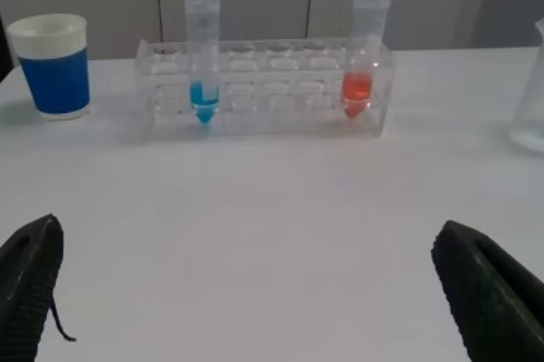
- Let me know the length of the blue paper cup. Report lengths in cm. Digits only.
= 10.7
- Edge to edge, how wide is the blue paper cup? Report lengths in cm. Digits only.
= 6.2
- Compute the depth of the blue paper cup in camera coordinates. Report lengths in cm. Digits only.
= 46.0
